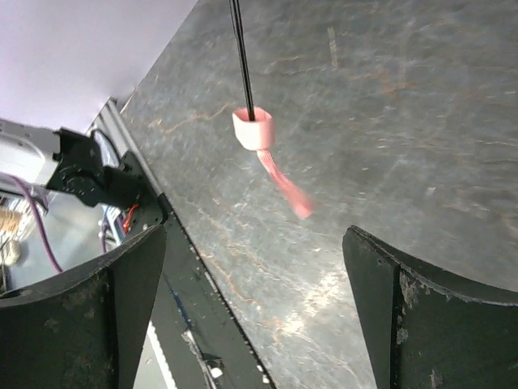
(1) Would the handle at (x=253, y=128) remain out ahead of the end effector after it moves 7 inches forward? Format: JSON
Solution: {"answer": false}
